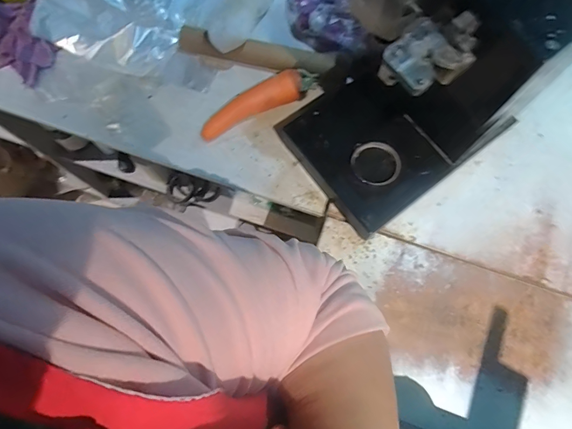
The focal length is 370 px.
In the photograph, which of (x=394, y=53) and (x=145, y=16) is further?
(x=145, y=16)

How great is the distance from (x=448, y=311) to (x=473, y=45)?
42.9 centimetres

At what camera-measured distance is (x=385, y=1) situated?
378mm

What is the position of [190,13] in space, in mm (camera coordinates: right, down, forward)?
(-196, -416, 777)

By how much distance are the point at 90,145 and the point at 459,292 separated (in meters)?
0.99

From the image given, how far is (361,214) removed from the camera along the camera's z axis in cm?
63.2

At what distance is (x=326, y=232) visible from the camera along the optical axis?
0.67m

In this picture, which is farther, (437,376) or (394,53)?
(437,376)

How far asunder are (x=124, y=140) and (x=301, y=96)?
350mm

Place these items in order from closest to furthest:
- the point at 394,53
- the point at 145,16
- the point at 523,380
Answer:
the point at 394,53 < the point at 523,380 < the point at 145,16

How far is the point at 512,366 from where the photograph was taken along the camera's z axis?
0.59 metres

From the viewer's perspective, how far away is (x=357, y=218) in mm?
636

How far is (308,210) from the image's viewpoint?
683 millimetres

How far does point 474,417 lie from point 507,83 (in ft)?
1.75

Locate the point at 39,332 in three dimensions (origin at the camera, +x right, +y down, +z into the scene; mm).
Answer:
(-84, 40, 131)

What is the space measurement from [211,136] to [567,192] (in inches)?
26.68

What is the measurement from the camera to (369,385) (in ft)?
0.72

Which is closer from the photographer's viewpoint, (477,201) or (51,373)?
(51,373)

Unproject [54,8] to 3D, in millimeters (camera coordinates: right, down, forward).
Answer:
(-439, -393, 728)

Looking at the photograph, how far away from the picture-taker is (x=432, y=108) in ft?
2.10

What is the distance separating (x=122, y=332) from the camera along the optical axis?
5.96 inches

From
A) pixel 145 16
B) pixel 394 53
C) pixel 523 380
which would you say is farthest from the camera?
pixel 145 16
